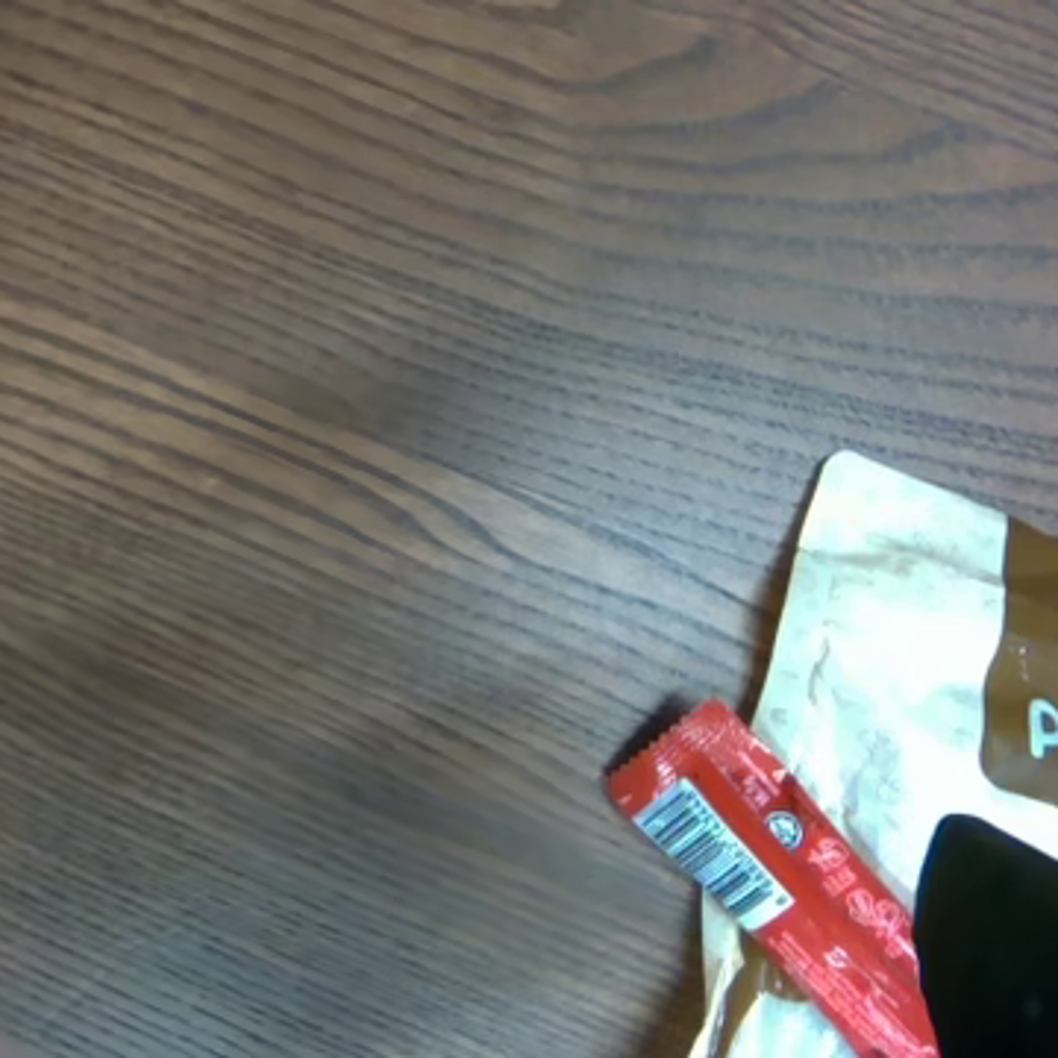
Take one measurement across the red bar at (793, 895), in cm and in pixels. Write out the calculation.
Real span ≈ 2.8 cm
Endpoints: (752, 935), (847, 843)
Apparent span = sqrt((847 - 752)^2 + (935 - 843)^2) = 132 px
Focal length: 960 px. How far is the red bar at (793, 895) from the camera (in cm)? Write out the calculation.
Depth = focal length * real span / apparent span = 960 * 2.8 / 132 = 20.4 cm
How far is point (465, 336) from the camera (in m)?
0.226
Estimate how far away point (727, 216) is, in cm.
22.7
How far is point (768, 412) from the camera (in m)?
0.224
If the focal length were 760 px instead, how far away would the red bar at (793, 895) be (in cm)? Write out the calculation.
Depth = focal length * real span / apparent span = 760 * 2.8 / 132 = 16.1 cm
